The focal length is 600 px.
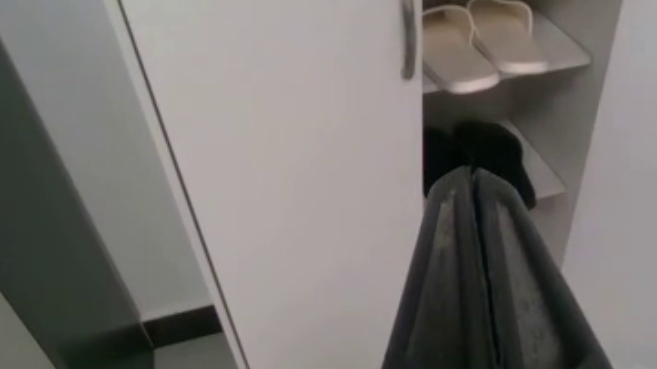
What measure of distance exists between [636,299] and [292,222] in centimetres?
46.5

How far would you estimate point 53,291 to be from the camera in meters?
0.711

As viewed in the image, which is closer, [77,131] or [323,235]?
[323,235]

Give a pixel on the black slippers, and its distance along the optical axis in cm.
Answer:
[506, 153], 81.6 cm

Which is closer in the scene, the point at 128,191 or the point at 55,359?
the point at 55,359

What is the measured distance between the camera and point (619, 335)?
0.796 meters

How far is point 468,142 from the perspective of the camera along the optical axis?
33.32 inches

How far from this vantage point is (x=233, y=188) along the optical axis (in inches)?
22.96

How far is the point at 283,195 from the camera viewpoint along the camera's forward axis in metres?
0.602

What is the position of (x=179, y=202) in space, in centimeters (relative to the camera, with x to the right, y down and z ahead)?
(-13.2, 1.7, 57.7)

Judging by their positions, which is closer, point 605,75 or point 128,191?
point 605,75

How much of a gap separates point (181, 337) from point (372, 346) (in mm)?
426

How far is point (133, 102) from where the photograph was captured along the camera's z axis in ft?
2.616

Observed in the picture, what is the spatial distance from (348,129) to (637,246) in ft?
1.315

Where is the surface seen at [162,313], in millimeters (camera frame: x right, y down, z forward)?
(-268, 215, 1047)

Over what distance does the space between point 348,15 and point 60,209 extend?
47.5 centimetres

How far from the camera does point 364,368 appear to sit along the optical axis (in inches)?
32.26

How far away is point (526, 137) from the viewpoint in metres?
0.871
